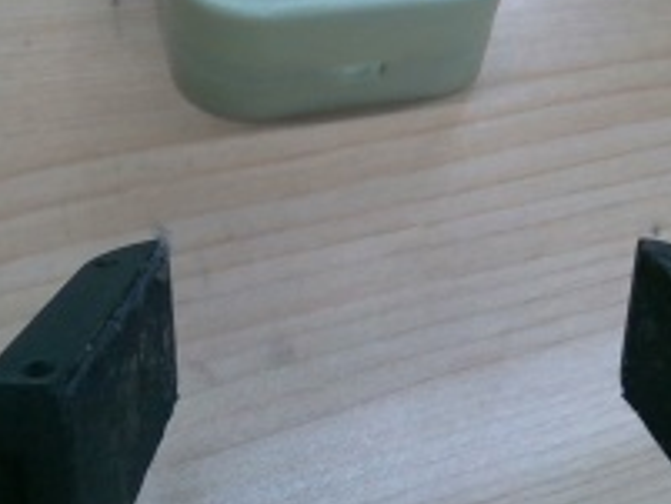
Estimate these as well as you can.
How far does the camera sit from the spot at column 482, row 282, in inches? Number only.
6.6
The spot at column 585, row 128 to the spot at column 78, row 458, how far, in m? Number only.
0.167
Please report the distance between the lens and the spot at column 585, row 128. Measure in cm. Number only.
19.8
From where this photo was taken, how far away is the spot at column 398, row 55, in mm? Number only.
179
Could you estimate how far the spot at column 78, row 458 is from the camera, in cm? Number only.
6.9
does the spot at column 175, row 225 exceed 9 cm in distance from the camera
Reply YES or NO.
YES
